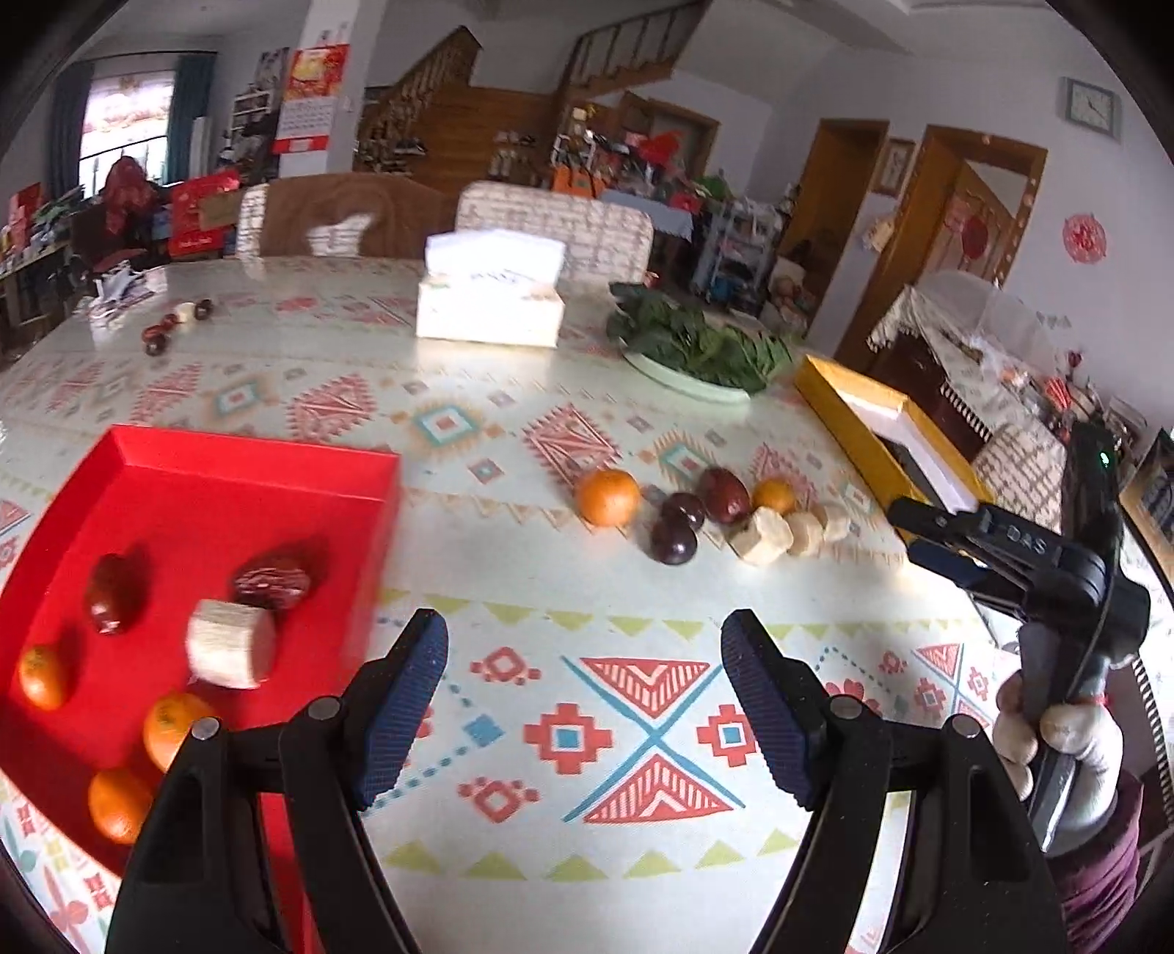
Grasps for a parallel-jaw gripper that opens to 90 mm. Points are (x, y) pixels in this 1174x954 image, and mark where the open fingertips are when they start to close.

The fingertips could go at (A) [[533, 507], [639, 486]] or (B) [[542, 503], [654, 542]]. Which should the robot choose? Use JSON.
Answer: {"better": "A", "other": "blocked"}

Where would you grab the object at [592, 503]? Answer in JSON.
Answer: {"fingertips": [[550, 484], [657, 520]]}

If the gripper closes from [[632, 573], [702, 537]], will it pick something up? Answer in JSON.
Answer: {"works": true}

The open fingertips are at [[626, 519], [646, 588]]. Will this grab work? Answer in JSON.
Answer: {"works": false, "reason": "slips"}

